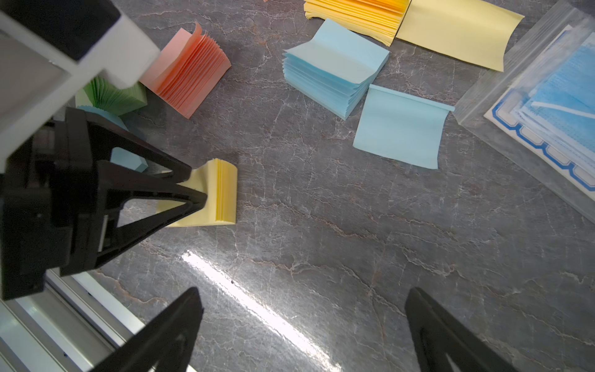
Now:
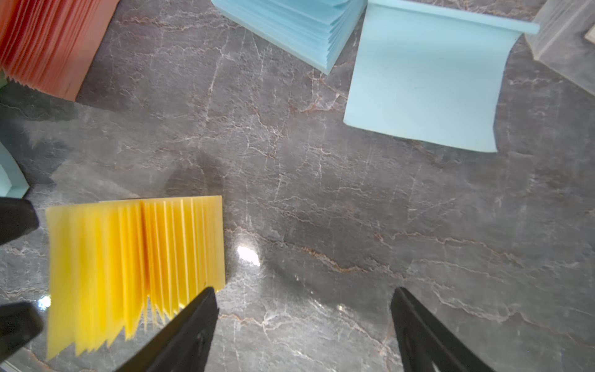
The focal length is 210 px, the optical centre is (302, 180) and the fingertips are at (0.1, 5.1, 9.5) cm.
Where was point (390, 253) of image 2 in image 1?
[376, 226]
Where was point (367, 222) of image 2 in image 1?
[363, 206]
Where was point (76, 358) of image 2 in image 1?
[151, 288]
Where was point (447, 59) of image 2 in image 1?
[411, 119]
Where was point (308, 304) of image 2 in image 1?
[322, 256]
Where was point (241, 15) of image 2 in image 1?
[298, 84]
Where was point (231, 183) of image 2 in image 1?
[280, 175]
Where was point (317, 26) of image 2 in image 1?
[342, 96]
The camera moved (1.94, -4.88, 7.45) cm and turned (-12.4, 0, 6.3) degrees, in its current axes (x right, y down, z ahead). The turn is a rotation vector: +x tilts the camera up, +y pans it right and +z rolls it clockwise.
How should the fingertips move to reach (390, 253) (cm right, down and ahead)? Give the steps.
Match in image 1: (376, 226)
Lens distortion: small
Corrected for the turn = (376, 226) rotated by (12.4, 0, -6.3) degrees = (377, 172)
Disparity in y = 172 - 253 = -81 px
Pixels from centre = 172 - 180 = -8 px
Depth = (focal length * move down - pixels from centre * move ahead) / disparity = (210 * (-4.88) - (-8) * 7.45) / (-81) = (-1024.8 - (-59.6)) / (-81) = -965.2 / (-81) = 11.9 cm
Right of the camera ≈ 5.0 cm
Down from the camera ≈ 3.8 cm
Offset = (right, down, depth) - fingertips = (5.0, 3.8, 11.9) - (0.1, 5.1, 9.5) = (4.9, -1.3, 2.4) cm
Between the fingers? no
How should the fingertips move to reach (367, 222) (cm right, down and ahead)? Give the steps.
Match in image 1: (363, 206)
Lens distortion: small
Corrected for the turn = (363, 206) rotated by (12.4, 0, -6.3) degrees = (363, 154)
Disparity in y = 154 - 222 = -68 px
Pixels from centre = 154 - 180 = -26 px
Depth = (focal length * move down - pixels from centre * move ahead) / disparity = (210 * (-4.88) - (-26) * 7.45) / (-68) = (-1024.8 - (-193.7)) / (-68) = -831.1 / (-68) = 12.2 cm
Right of the camera = (x - centre x) * depth / focal length = (367 - 302) * 12.2 / 210 = 3.8 cm
Down from the camera = (y - centre y) * depth / focal length = (222 - 180) * 12.2 / 210 = 2.4 cm
Offset = (right, down, depth) - fingertips = (3.8, 2.4, 12.2) - (0.1, 5.1, 9.5) = (3.7, -2.7, 2.7) cm
Between the fingers? no
